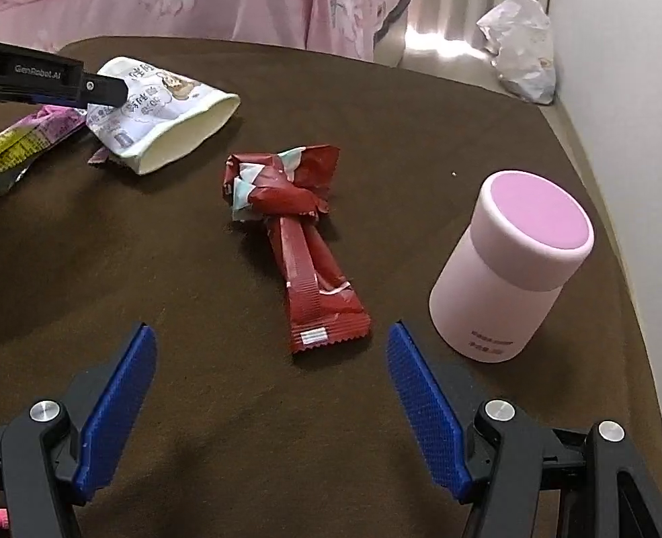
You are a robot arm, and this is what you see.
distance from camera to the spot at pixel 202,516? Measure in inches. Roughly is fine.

Somewhere near 4in.

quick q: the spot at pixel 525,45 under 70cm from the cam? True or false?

False.

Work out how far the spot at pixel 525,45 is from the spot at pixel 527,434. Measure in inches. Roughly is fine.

~71in

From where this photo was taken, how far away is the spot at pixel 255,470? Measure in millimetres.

It's about 127mm away.

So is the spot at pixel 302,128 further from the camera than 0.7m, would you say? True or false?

False.

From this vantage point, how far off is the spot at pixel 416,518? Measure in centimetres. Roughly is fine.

12cm from the camera.

